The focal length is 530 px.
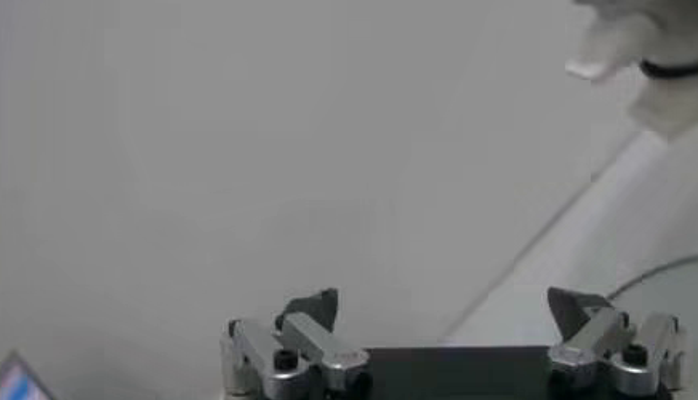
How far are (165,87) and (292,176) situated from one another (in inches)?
8.01

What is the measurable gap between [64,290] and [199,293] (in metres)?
0.21

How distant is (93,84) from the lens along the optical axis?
0.74 meters

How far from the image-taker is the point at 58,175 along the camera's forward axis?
79.2cm

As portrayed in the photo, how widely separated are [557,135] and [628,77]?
0.367ft

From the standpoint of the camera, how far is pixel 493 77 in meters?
0.64

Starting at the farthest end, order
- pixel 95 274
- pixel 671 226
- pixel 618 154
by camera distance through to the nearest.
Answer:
pixel 95 274 > pixel 618 154 > pixel 671 226

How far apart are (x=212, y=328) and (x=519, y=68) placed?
57.6cm

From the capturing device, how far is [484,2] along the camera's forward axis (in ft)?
2.03

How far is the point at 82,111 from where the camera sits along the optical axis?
0.76 metres

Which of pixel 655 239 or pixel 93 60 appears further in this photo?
pixel 93 60

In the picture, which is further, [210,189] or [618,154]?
[210,189]

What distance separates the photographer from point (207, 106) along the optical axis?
0.72 metres

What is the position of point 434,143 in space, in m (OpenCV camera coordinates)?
(0.114, -0.075, 0.681)

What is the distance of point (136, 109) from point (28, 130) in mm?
163

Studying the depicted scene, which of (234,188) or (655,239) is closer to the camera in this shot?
(655,239)

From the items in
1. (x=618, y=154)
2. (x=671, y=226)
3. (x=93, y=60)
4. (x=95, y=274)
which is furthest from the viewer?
(x=95, y=274)

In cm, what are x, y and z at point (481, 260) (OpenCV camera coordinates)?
(18.3, 8.3, 71.4)

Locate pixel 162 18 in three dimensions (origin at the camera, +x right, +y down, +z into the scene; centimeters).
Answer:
(-23.7, -23.4, 69.8)

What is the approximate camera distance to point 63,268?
83.5 cm

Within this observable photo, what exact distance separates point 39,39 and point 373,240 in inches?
20.32

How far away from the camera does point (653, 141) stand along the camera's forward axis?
575 mm

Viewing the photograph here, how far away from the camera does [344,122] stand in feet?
2.28
